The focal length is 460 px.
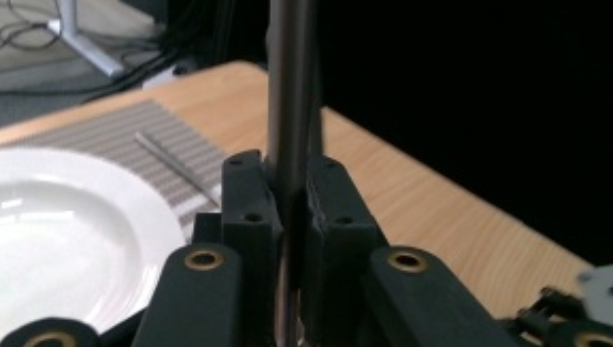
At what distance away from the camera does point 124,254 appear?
11.88 inches

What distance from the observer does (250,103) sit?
1.779 feet

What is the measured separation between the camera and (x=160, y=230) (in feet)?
1.00

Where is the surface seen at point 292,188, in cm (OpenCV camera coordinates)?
(-0.3, 0.3, 9.5)

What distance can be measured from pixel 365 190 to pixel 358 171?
0.03 metres

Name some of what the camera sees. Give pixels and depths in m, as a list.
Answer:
- thin bar (177, 164): 0.415 m

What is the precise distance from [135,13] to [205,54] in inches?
25.11

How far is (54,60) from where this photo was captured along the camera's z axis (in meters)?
1.74

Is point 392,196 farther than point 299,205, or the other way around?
point 392,196

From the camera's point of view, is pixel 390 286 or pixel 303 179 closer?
pixel 390 286

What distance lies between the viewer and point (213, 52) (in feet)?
5.35

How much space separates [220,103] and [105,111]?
0.13 m

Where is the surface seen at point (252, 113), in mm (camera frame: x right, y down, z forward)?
(-63, -67, 526)

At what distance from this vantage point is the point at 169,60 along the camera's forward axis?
1950mm

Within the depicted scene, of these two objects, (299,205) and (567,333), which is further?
(299,205)

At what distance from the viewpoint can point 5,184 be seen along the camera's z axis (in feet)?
1.01

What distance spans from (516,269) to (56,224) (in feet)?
1.26

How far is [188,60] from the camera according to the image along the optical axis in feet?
6.51
